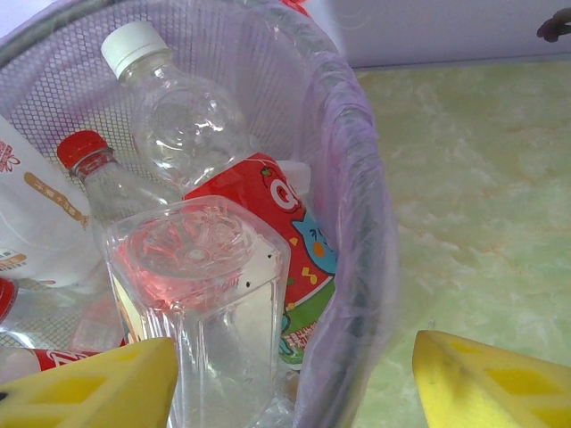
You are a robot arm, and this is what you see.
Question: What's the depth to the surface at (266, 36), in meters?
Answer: 0.137 m

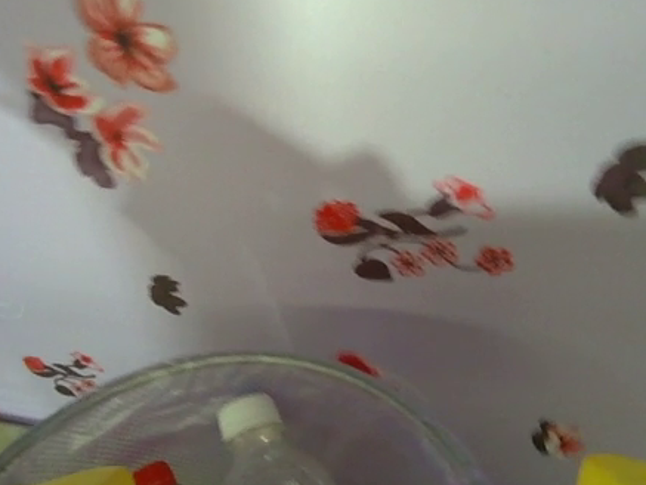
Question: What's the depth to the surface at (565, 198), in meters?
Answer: 0.300 m

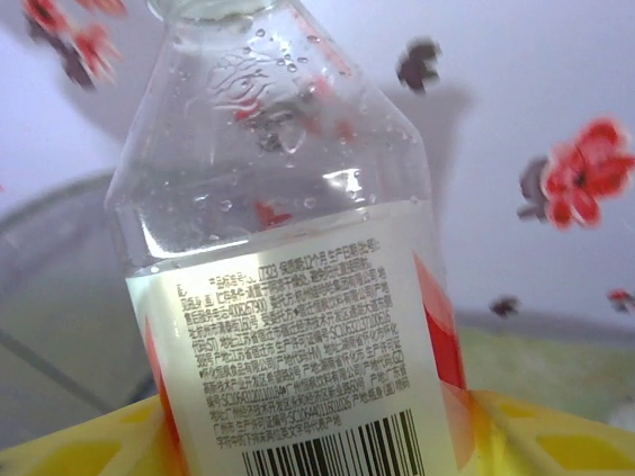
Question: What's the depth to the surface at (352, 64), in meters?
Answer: 0.358 m

